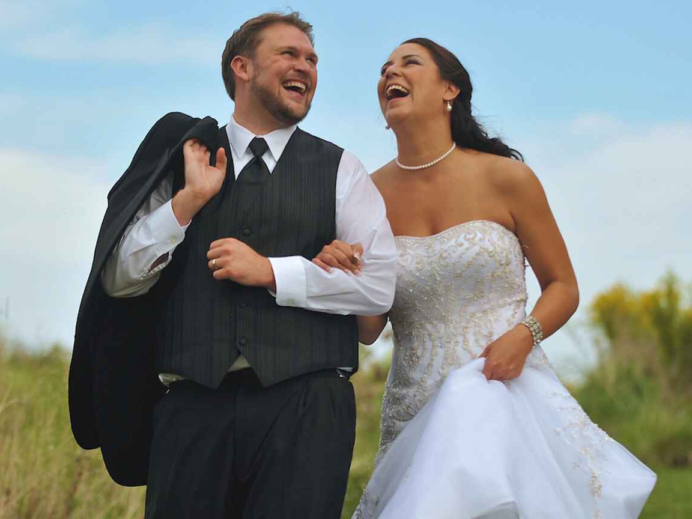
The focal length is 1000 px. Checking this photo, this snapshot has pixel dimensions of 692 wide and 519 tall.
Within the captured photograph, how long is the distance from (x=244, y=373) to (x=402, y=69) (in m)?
1.59

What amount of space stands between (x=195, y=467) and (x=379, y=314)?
0.90m

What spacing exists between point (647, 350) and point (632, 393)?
4.21ft

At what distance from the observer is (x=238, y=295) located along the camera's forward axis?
3246 mm

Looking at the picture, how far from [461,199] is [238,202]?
1.17 m

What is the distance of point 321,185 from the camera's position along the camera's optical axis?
3402 millimetres

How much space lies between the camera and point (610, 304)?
47.8 ft

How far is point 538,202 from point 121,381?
180 cm

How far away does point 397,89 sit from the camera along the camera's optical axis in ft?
13.6

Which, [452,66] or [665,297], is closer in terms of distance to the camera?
[452,66]

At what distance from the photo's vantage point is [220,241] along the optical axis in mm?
3191

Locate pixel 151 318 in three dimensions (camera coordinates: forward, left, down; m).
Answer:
(3.55, 0.69, 0.21)

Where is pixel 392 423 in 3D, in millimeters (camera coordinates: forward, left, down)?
(4150, -192, 679)

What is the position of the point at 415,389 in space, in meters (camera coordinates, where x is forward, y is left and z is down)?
(4.06, -0.28, 0.53)

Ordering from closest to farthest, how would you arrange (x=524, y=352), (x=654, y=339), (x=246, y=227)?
(x=246, y=227) < (x=524, y=352) < (x=654, y=339)

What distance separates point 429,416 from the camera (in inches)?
143

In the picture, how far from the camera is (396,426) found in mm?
4119

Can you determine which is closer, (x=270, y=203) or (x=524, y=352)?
(x=270, y=203)

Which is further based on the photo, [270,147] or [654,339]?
[654,339]

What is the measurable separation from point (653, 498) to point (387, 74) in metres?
6.38

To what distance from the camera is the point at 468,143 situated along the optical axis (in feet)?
14.2

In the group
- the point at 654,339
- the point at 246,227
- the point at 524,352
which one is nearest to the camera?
the point at 246,227

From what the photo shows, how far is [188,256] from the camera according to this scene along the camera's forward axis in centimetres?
333
